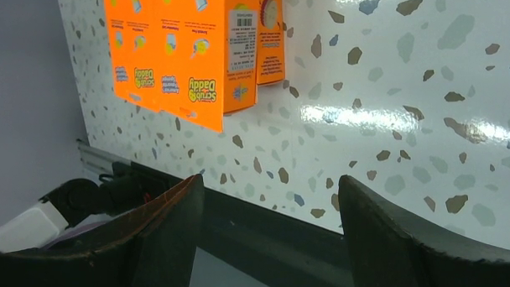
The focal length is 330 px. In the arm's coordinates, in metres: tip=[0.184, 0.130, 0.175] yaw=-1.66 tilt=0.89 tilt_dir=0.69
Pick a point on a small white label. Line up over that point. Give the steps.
Small white label: pixel (243, 19)
Where the gripper would land: (406, 120)
Error right in the picture ~ -0.116 m
Error up in the picture ~ 0.080 m
Picture right, in the arm's axes = (cos(yaw), sin(yaw)) = (cos(-1.66), sin(-1.66)) = (-0.089, -0.996)
Picture up, in the arm's axes = (-sin(yaw), cos(yaw)) = (0.996, -0.089)
Move = error right * picture right + error up * picture up = -0.116 * (-0.089, -0.996) + 0.080 * (0.996, -0.089) = (0.090, 0.108) m
Goal = tip + move = (0.184, 0.130) + (0.090, 0.108) = (0.274, 0.238) m
Distance to move = sqrt(0.090**2 + 0.108**2) = 0.141 m
Already lined up (within 0.02 m)? 0.141 >= 0.02, so no
